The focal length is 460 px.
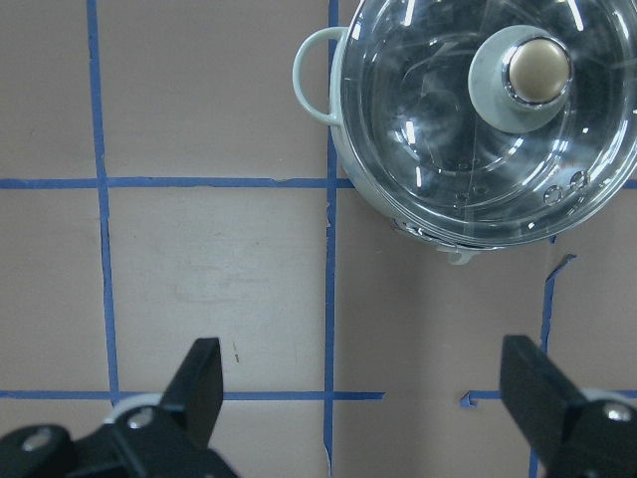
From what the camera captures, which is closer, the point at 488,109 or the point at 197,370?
the point at 197,370

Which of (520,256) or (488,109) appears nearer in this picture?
(488,109)

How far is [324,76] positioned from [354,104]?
0.517ft

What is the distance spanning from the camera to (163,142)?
1.582 feet

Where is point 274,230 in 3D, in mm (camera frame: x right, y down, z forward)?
(-52, -8, 491)

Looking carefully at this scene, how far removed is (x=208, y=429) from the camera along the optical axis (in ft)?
0.413

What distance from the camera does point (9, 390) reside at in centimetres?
50.0

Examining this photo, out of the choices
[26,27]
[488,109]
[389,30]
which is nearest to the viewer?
[488,109]

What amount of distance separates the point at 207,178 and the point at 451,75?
0.870 ft

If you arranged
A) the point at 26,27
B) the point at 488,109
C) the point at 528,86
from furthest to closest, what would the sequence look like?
1. the point at 26,27
2. the point at 488,109
3. the point at 528,86

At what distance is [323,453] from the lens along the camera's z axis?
1.674ft

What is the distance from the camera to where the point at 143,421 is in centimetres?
9.7

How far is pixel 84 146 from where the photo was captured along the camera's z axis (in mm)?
481

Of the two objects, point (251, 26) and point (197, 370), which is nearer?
point (197, 370)

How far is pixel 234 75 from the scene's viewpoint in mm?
479

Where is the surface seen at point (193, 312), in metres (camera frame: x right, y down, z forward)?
(-0.139, 0.080, 0.496)

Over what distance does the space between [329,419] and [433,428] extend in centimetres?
11.5

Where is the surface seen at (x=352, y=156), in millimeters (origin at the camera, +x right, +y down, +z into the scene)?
(23, -62, 352)

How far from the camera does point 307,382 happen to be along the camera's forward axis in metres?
0.504

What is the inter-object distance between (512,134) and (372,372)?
0.287m

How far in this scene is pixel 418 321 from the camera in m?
0.501

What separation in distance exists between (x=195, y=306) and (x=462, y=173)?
12.09 inches

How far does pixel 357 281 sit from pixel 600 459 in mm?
408
